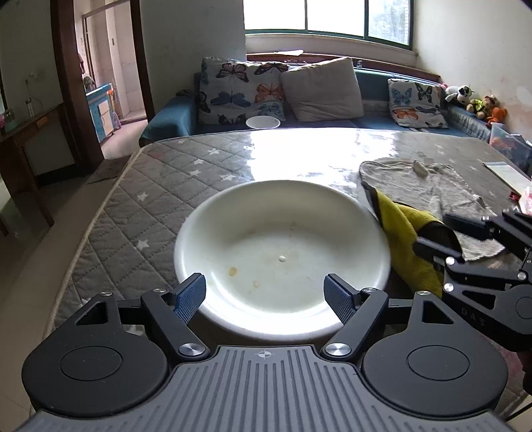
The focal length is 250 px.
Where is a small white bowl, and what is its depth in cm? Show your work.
Pixel: (263, 122)
Opposite edges: (245, 123), (280, 121)
Span in the image = √((280 - 245)² + (123 - 121)²) = 35 px
True span ≈ 20.6 cm
Distance from the camera = focal length · true span / span in the image = 250 · 20.6 / 35 = 147.1 cm
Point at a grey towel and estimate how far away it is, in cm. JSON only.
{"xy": [433, 189], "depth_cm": 37.6}
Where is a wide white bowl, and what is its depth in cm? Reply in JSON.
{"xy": [282, 252], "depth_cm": 28.7}
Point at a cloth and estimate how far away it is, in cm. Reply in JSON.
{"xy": [403, 246], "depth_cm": 22.3}
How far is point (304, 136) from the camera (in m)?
0.563
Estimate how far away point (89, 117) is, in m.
1.784
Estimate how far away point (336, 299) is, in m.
0.119
